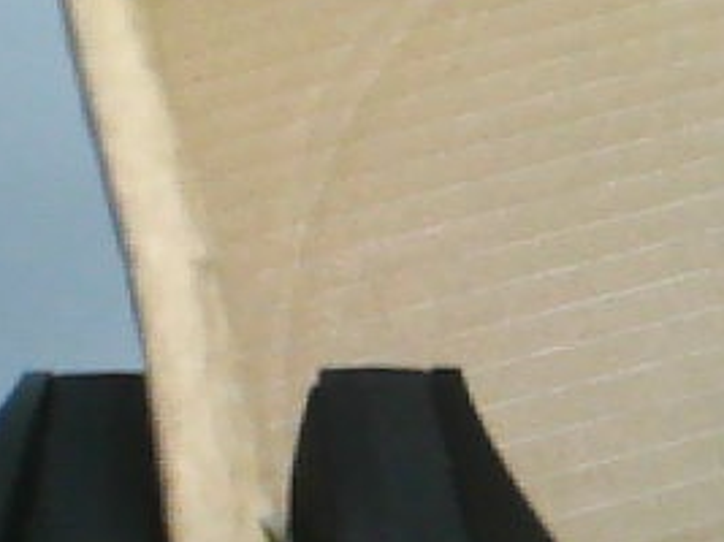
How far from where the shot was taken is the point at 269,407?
0.918 feet

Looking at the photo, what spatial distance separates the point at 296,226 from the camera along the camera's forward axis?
0.971 ft

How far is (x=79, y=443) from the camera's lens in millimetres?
99

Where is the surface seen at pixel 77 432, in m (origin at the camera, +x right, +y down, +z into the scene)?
(-0.021, 0.012, 0.100)

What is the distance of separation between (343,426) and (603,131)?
0.745ft

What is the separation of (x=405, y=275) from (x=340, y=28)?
2.47 inches

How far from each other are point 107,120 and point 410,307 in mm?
189

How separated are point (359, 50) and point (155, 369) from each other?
0.225 meters

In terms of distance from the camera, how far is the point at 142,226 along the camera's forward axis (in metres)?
0.103

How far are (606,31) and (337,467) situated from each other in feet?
0.814

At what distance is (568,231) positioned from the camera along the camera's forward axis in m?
0.305

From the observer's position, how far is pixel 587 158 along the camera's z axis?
1.024ft

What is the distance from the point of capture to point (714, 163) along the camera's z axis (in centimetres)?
31.7

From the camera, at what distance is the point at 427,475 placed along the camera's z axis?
95mm

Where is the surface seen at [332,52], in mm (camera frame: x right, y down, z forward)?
(-7, -51, 312)

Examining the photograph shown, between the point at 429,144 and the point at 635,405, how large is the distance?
0.070 meters

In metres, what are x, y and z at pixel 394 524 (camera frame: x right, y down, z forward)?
(0.002, 0.016, 0.090)

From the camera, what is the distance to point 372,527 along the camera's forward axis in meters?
0.089
